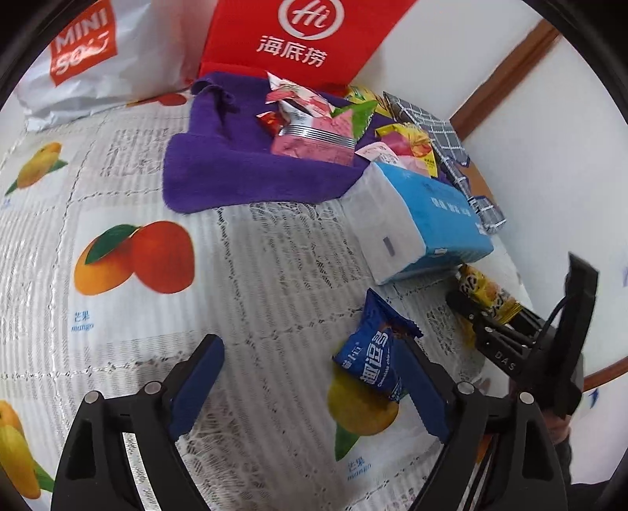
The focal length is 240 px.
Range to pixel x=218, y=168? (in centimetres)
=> 13.5 centimetres
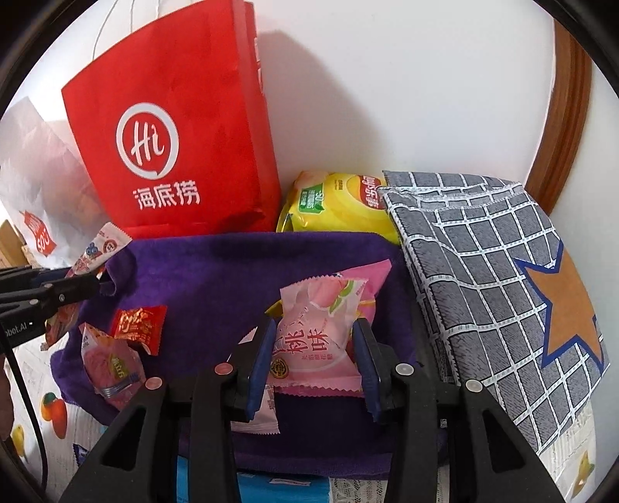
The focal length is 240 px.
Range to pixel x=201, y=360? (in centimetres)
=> 17.7 centimetres
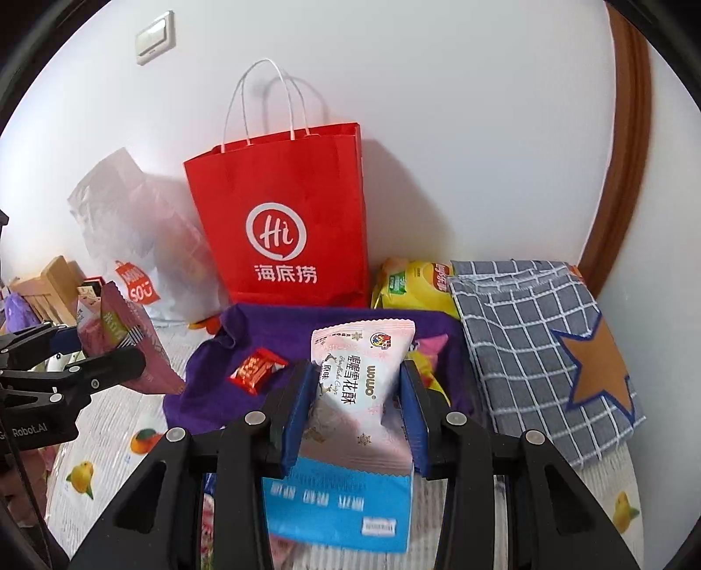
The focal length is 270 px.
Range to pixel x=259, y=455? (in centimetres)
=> 6.2 centimetres
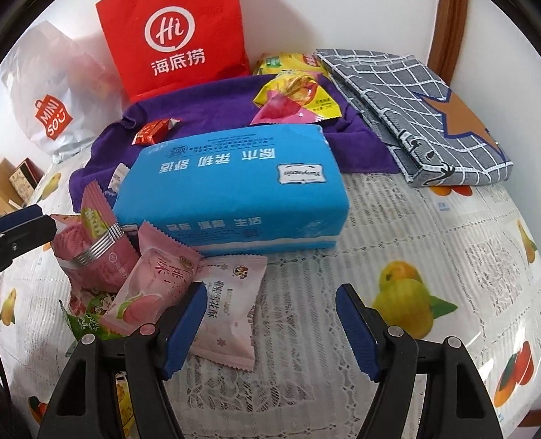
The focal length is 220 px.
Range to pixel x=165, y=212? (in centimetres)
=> 11.6 centimetres
